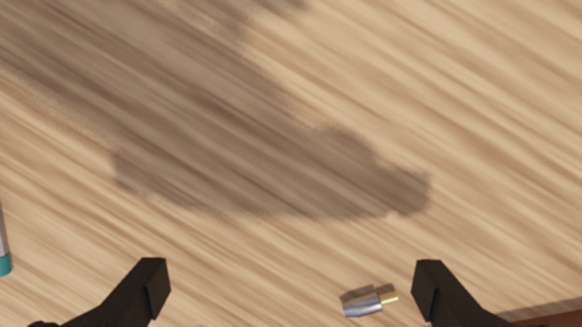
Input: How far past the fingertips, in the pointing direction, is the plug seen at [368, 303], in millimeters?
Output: Moving straight along its axis, the tool tip reaches the level of the plug seen at [368, 303] after 30 mm.
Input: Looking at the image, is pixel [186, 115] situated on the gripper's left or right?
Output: Relative to the end effector, pixel [186, 115] falls on the left.
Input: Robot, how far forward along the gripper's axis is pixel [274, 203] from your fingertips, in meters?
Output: The forward distance from the fingertips along the gripper's pointing direction to pixel [274, 203] is 0.054 m.
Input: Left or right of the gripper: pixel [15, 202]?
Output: Measured against the claw, pixel [15, 202] lies left.
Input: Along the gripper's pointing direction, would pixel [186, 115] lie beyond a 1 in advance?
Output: yep
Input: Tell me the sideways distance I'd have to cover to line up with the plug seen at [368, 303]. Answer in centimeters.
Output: The lateral shift required before the jaws line up with the plug seen at [368, 303] is 4.3 cm to the right.
